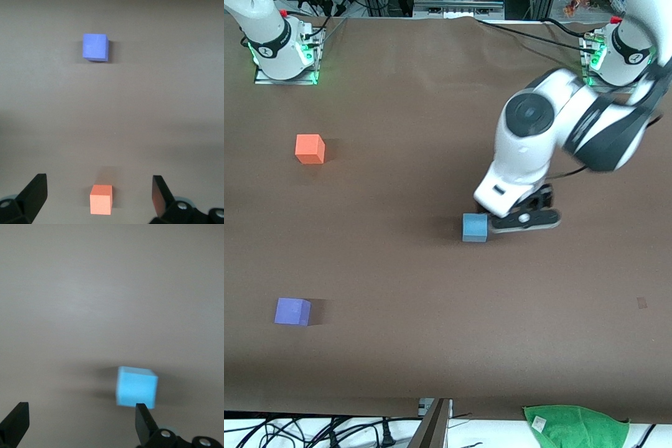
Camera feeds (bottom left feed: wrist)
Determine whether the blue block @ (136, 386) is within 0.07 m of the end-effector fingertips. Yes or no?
No
